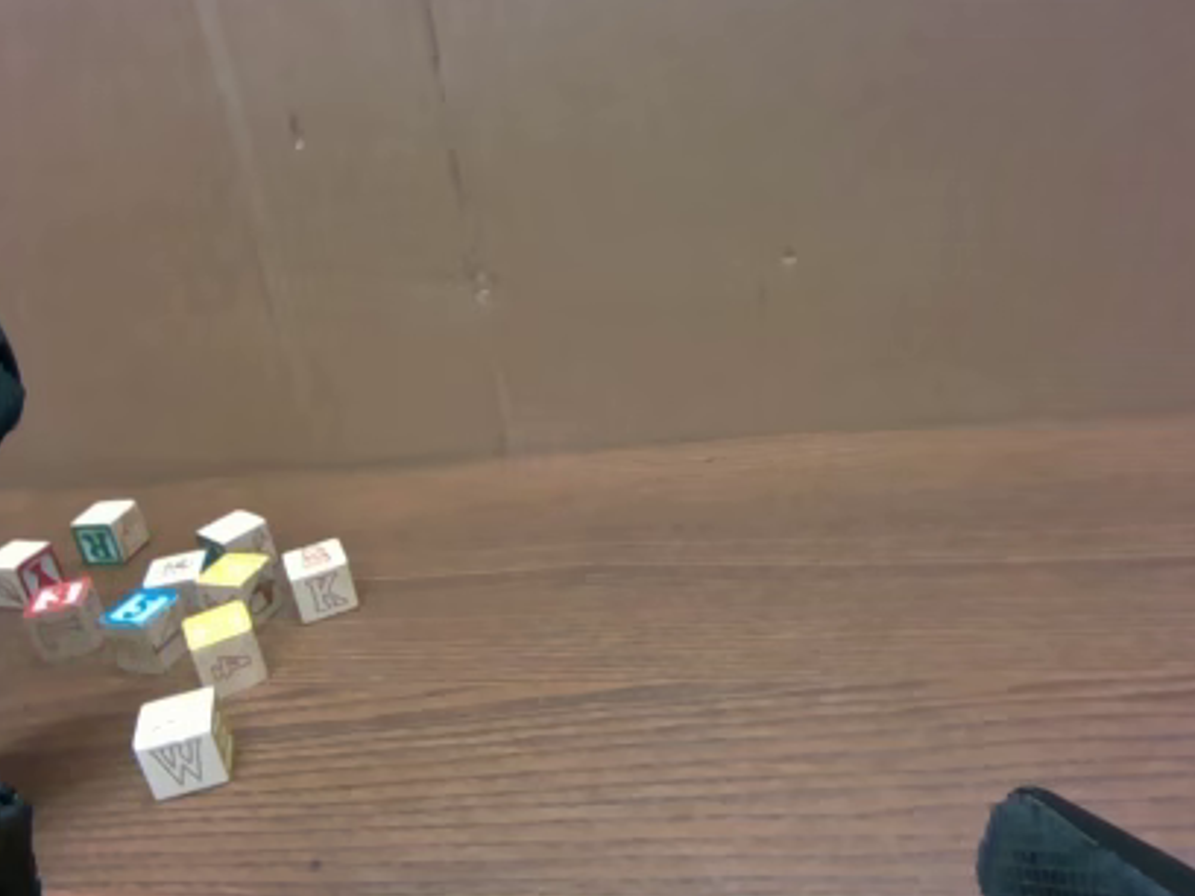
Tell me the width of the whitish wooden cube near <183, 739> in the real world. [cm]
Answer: 3.4 cm
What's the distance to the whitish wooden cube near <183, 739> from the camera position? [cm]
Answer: 37.9 cm
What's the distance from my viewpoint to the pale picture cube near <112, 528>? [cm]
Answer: 58.6 cm
